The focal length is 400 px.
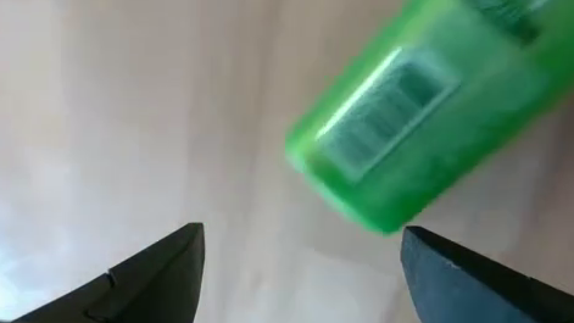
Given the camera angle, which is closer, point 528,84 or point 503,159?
point 528,84

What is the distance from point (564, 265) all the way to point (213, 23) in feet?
0.392

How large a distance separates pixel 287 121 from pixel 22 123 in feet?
0.314

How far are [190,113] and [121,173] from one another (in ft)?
0.115

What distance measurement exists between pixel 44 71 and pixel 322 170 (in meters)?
0.100

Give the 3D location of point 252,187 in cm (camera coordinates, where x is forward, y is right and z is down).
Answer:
(12.4, -1.1, 0.8)

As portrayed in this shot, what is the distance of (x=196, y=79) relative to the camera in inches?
4.64

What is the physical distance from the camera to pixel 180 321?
0.085 meters

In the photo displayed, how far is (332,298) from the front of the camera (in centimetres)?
13.0

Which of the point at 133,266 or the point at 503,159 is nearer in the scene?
the point at 133,266

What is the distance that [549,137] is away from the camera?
0.103 metres

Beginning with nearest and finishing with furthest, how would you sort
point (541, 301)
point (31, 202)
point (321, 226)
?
point (541, 301) → point (321, 226) → point (31, 202)

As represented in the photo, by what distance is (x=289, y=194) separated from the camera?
12.3 centimetres

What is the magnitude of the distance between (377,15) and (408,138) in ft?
0.121

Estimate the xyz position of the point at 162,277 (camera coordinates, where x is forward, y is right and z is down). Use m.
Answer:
(0.073, -0.024, 0.022)

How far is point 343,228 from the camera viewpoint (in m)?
0.122

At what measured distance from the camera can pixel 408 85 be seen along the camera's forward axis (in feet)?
0.270

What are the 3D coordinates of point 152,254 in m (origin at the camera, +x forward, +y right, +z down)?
(0.083, -0.029, 0.020)

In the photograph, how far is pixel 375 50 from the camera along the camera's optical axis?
8.4 cm

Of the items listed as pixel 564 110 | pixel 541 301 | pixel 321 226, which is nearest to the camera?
pixel 541 301

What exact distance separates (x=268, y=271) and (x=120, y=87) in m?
0.077

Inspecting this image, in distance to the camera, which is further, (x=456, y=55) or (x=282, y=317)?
(x=282, y=317)

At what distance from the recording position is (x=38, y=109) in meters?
0.132
